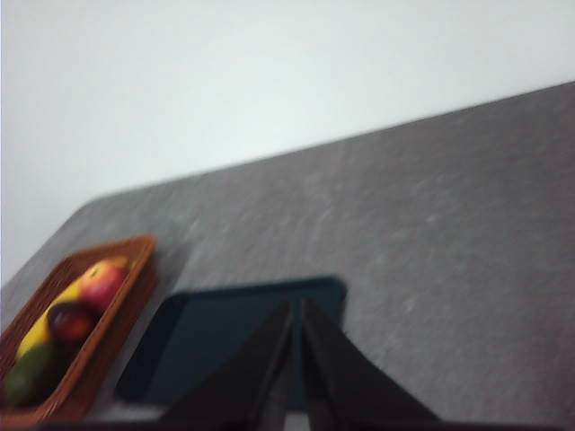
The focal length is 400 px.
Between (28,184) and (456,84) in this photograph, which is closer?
(456,84)

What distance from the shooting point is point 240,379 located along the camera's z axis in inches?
3.07

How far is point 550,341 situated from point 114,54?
2.673 feet

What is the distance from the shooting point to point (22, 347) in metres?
0.545

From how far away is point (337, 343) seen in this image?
9.2 cm

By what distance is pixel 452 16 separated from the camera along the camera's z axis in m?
0.606

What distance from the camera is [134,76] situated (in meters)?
0.794

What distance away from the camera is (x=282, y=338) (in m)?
0.095

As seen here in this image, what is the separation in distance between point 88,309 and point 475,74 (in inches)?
26.47

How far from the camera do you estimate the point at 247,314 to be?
0.495m

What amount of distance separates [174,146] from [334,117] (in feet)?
1.174

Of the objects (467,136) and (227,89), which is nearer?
(467,136)

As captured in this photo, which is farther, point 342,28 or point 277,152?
point 277,152

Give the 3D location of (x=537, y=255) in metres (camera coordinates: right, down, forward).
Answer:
(0.245, 0.042, 0.411)

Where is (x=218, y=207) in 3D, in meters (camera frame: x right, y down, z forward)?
(-0.139, -0.012, 0.739)

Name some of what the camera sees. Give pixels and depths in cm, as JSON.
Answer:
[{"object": "avocado", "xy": [28, 376], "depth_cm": 47.4}, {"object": "black tray", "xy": [225, 341], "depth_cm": 47.4}]

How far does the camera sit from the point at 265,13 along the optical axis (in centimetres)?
66.6

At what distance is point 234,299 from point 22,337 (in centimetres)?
31.5
